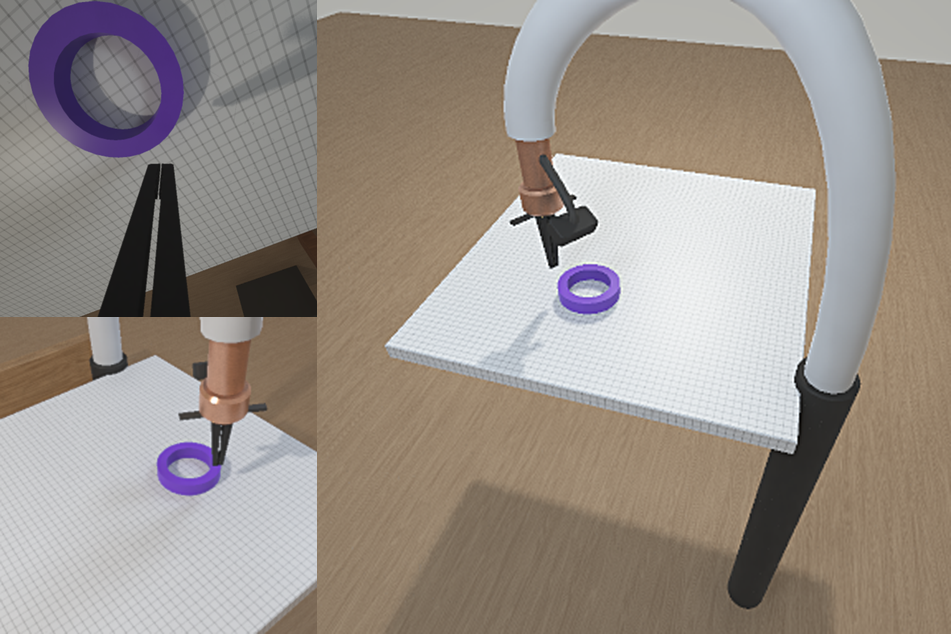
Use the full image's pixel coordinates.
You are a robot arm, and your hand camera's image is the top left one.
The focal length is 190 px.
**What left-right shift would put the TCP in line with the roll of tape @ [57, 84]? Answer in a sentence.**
The left/right displacement of the roll of tape @ [57, 84] relative to the tool tip is 3.0 inches left.

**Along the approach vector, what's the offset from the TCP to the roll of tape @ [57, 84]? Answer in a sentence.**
The approach-axis offset between the TCP and the roll of tape @ [57, 84] is 1.5 inches.

